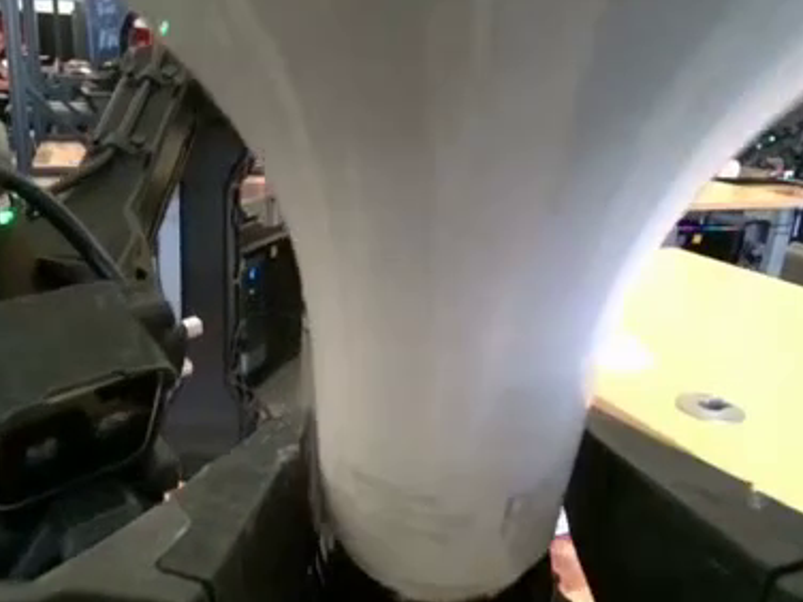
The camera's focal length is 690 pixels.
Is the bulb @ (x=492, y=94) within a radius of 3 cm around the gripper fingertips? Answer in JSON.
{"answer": false}
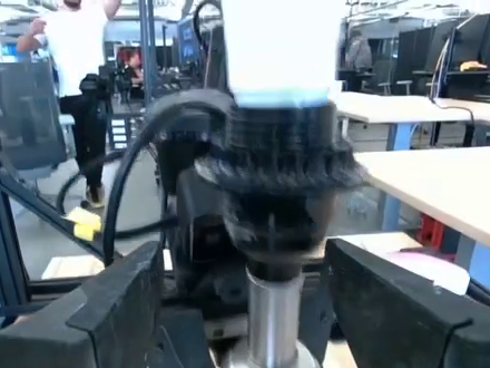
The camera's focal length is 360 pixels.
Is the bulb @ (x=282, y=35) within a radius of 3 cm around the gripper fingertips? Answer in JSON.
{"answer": false}
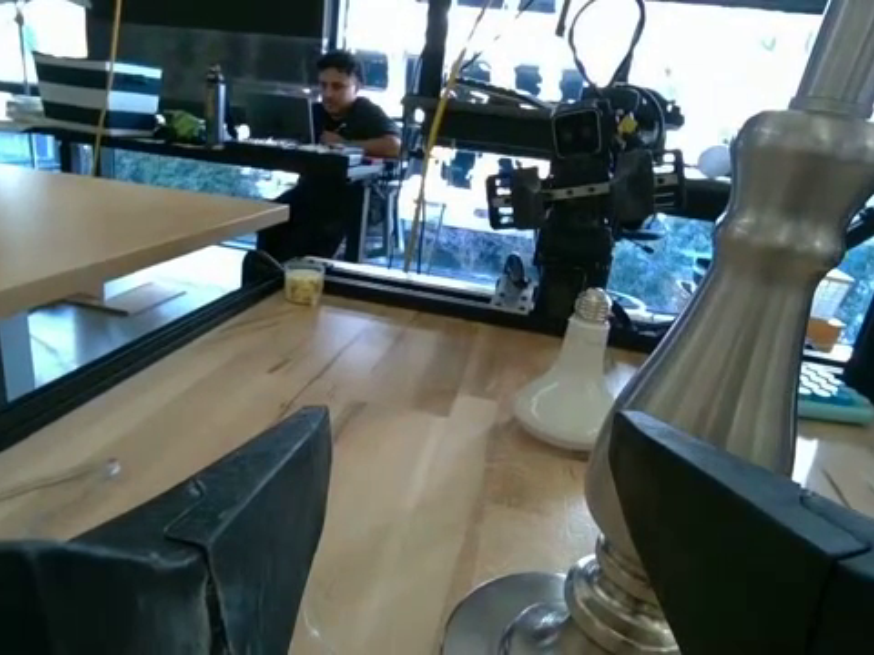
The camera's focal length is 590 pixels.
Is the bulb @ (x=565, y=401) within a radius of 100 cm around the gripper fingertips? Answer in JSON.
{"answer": true}
